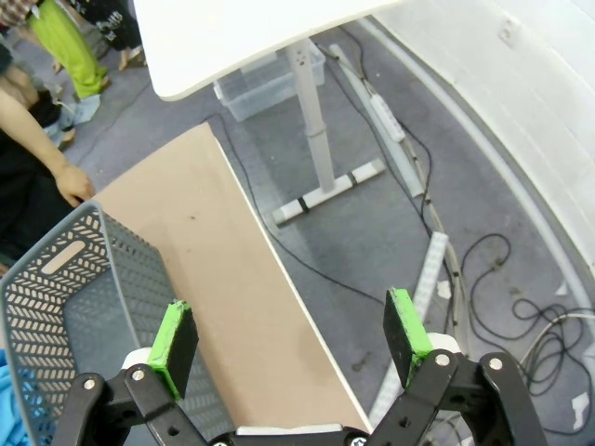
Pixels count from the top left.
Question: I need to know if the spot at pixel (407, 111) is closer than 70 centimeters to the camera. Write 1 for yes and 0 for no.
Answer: 0

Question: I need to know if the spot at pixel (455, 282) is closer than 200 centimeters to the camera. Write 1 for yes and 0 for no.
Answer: 1

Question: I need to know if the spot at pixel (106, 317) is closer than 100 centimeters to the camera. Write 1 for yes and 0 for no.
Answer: 1

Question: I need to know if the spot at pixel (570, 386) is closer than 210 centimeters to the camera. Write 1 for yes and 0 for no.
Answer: 1

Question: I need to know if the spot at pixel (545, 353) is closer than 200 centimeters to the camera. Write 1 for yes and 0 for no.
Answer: 1

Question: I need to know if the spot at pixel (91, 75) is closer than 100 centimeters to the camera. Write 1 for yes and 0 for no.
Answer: 0

